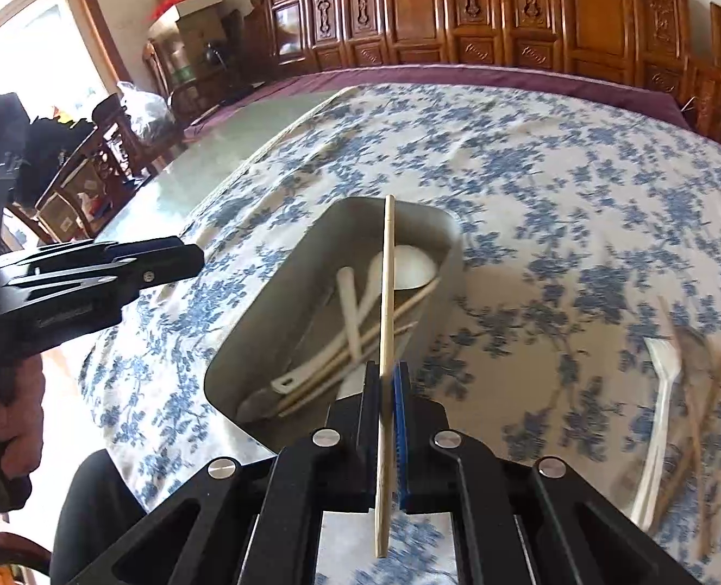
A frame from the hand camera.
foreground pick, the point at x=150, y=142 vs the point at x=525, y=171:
The point at x=525, y=171.
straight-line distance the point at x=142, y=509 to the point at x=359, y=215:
34.5 cm.
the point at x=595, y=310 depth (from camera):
21.6 cm.
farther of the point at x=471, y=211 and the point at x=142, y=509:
The point at x=471, y=211.
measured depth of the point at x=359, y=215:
29.9 cm.
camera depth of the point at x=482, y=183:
33.8 cm.
